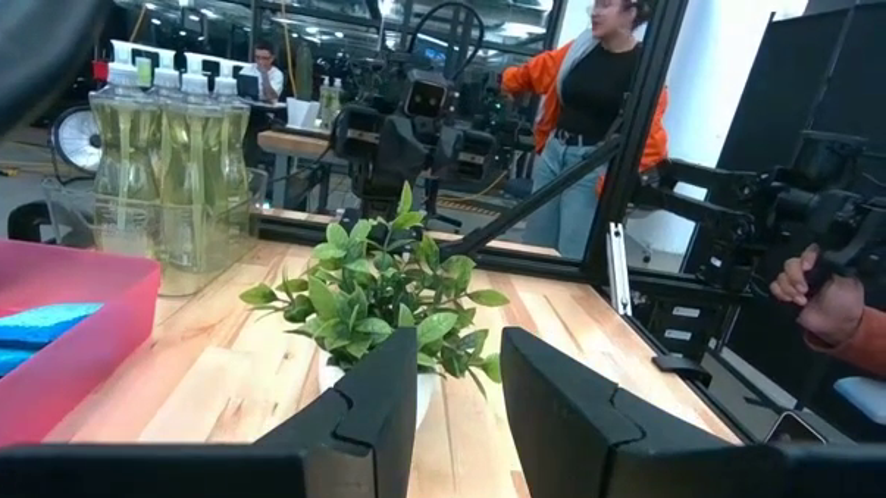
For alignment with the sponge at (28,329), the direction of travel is left.
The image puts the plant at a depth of thirty centimetres.
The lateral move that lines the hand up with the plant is four centimetres left.
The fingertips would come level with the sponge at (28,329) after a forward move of twenty-two centimetres.
